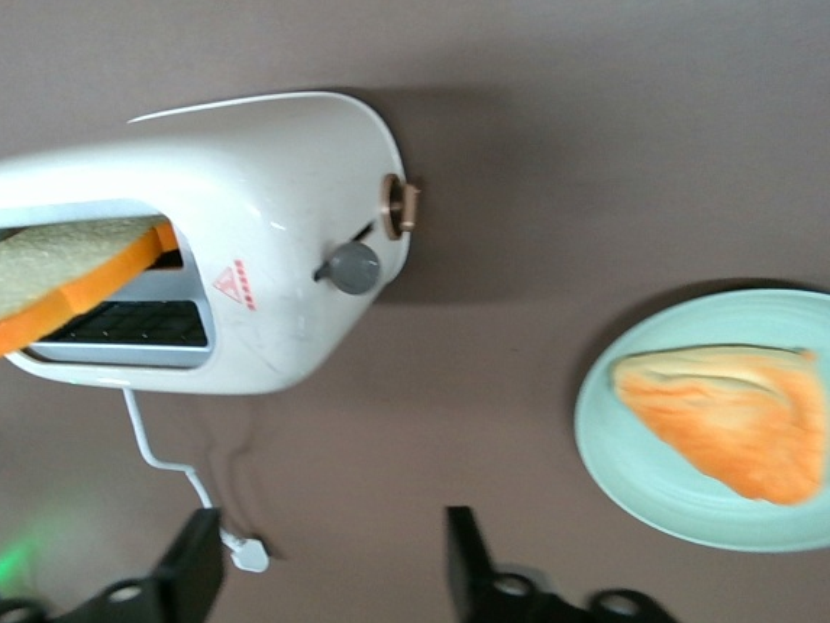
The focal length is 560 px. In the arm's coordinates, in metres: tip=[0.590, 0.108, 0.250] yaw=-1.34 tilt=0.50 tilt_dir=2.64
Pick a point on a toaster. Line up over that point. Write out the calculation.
Toaster: pixel (280, 167)
Going straight down, the gripper lands at: (490, 231)
Gap right in the picture ≈ -0.072 m
Gap up in the picture ≈ 0.067 m
Picture right, in the arm's axes = (cos(yaw), sin(yaw)) = (cos(-1.34), sin(-1.34)) = (0.229, -0.973)
Picture up, in the arm's axes = (-sin(yaw), cos(yaw)) = (0.973, 0.229)
Move = gap right × picture right + gap up × picture up = -0.072 × (0.229, -0.973) + 0.067 × (0.973, 0.229) = (0.049, 0.085) m
Target = tip + move = (0.590, 0.108) + (0.049, 0.085) = (0.639, 0.193) m
Distance to move = √(0.049² + 0.085²) = 0.098 m
Lined up already (within 0.02 m)? 0.098 ≥ 0.02, so no
